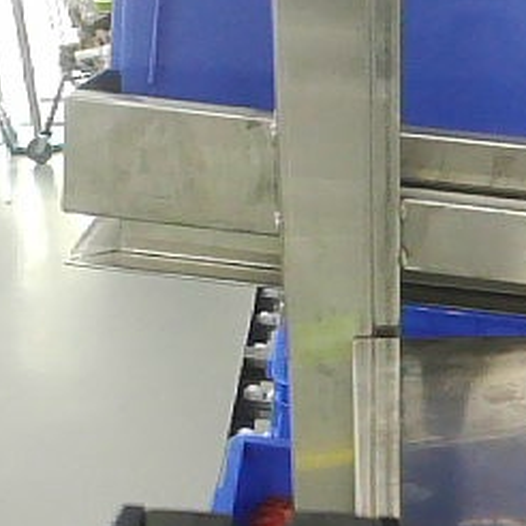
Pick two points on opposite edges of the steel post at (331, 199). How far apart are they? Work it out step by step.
Real size ~ 6.1 cm
Endpoints: (281, 199), (398, 199)
Size in the image = 398 - 281 = 117 px
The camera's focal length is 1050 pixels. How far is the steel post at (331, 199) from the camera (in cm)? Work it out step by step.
Depth = focal length * real size / size in the image = 1050 * 6.1 / 117 = 54.7 cm
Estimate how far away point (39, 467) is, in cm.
207.1
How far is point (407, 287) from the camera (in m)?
0.591
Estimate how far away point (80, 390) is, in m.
2.442
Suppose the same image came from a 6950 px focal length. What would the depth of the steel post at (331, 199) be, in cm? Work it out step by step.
Depth = focal length * real size / size in the image = 6950 * 6.1 / 117 = 362.4 cm
